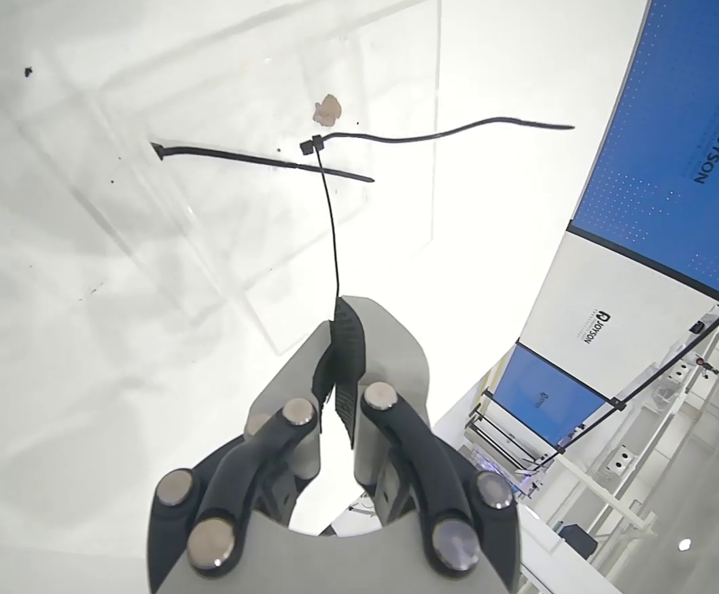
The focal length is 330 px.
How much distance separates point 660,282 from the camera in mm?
2108

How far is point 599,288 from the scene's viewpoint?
8.204 ft

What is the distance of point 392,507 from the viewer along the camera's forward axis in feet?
0.247

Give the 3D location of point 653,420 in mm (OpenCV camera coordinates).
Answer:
(3944, 1651, 4323)

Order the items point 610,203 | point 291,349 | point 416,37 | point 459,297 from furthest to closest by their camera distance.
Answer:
point 610,203 → point 459,297 → point 291,349 → point 416,37

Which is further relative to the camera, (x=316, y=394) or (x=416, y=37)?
(x=416, y=37)

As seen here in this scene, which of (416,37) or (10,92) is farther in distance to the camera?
(416,37)

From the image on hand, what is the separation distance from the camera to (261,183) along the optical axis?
14.5 cm

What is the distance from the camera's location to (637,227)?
186.4 centimetres

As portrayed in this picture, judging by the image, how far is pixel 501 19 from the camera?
193mm

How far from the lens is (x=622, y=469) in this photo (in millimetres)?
4340

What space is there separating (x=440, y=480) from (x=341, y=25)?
16.6 cm

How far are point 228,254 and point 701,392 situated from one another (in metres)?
6.374

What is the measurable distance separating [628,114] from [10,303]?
7.071 feet

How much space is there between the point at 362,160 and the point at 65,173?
5.16 inches

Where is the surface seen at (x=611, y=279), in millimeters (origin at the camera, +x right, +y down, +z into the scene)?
(1831, -133, 2380)

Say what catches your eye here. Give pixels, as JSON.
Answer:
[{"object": "zip tie", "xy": [331, 231]}]

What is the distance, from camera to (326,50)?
13.3 cm
